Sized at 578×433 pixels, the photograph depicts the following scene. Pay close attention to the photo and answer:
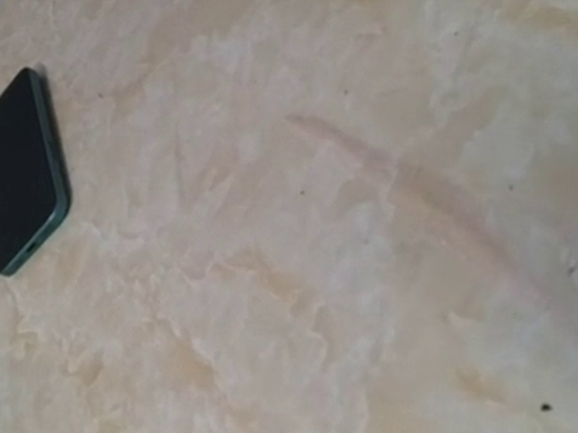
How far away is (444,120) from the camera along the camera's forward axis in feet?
0.875

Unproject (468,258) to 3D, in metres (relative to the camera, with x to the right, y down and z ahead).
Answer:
(0.061, 0.014, 0.242)

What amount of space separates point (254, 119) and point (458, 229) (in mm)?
122

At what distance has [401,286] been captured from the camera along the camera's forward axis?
0.836ft

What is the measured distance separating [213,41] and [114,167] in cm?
8.8

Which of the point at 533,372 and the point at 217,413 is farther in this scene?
the point at 217,413

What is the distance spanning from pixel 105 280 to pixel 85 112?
124 mm

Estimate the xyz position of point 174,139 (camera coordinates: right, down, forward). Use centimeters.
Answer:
(-5.8, -3.9, 36.4)

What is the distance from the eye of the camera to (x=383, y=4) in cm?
30.6

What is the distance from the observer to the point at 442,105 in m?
0.270

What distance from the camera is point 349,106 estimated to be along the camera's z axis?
11.74 inches

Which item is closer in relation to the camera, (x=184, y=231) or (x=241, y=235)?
(x=241, y=235)

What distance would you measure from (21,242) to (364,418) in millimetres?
256

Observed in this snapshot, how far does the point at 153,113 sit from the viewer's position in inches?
15.09

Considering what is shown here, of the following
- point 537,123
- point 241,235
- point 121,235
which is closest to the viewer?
point 537,123

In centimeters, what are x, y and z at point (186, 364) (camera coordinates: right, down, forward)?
(-4.4, 6.4, 30.7)

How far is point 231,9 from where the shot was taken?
14.62 inches

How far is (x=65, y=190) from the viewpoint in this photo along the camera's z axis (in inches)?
16.24

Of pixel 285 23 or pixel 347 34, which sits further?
pixel 285 23

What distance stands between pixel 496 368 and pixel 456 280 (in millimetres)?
34

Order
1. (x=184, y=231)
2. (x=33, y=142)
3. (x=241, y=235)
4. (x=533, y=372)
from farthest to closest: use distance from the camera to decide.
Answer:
1. (x=33, y=142)
2. (x=184, y=231)
3. (x=241, y=235)
4. (x=533, y=372)

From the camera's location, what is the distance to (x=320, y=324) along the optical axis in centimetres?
27.0

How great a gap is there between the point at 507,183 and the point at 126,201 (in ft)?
0.674
